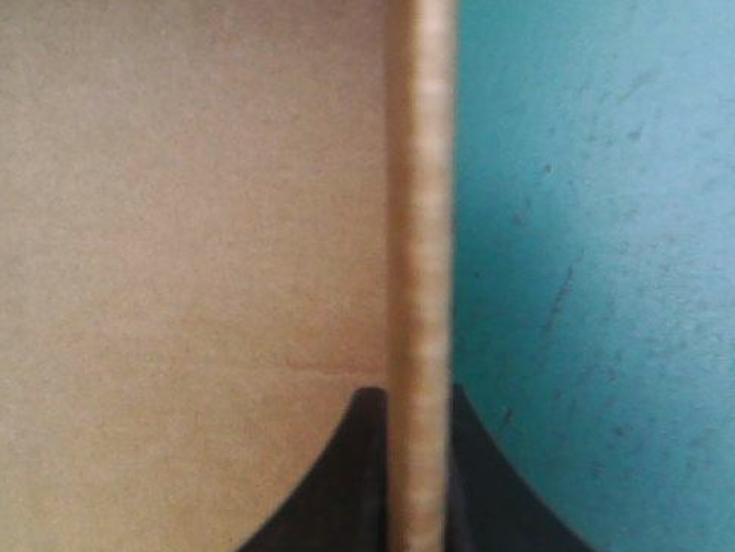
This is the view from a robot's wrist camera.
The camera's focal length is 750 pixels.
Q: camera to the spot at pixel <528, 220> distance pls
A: ~27.4 cm
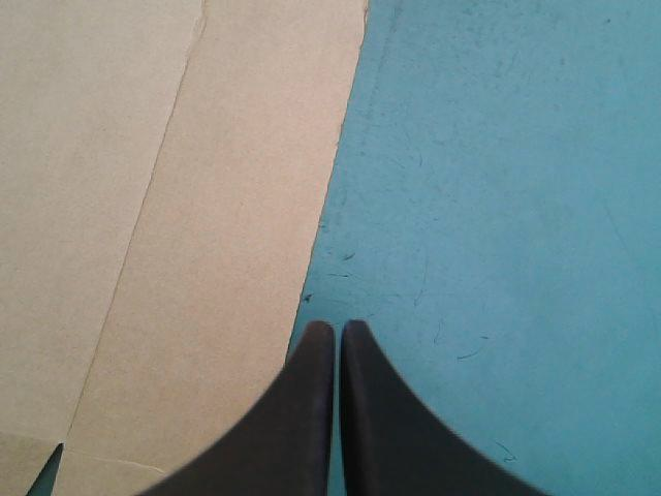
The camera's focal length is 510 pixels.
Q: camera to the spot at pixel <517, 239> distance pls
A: ~30.4 cm
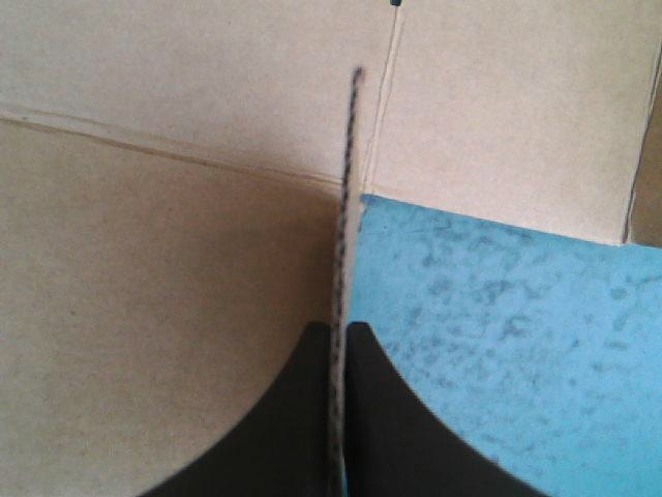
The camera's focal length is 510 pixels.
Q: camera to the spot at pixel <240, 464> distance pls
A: ~6.6 cm
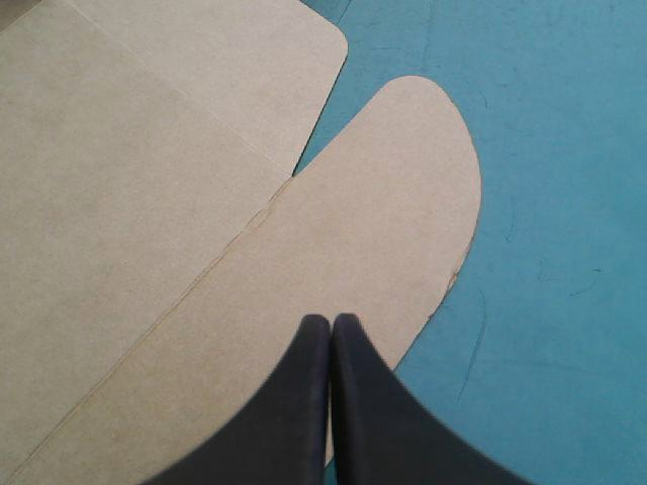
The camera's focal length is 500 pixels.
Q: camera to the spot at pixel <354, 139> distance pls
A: ~27.7 cm
